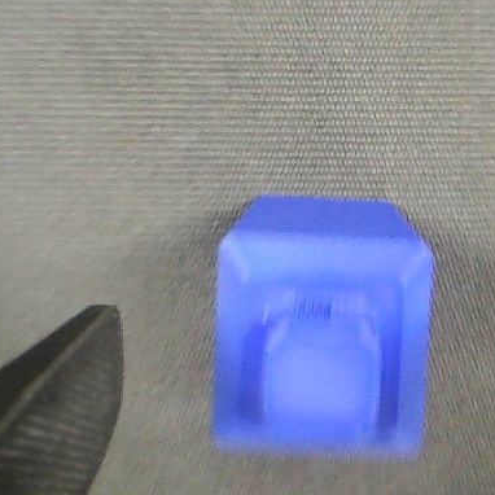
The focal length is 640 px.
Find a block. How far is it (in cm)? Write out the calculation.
Pixel: (325, 280)
Edge pixels: (216, 321), (428, 331)
Span in the image = sqrt((428 - 216)^2 + (331 - 321)^2) = 212 px
Real span: about 4.3 cm
Distance = focal length * real span / span in the image = 640 * 4.3 / 212 = 13.0 cm
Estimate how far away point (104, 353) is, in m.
0.108
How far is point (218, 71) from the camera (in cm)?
19.7
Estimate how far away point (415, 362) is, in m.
0.131
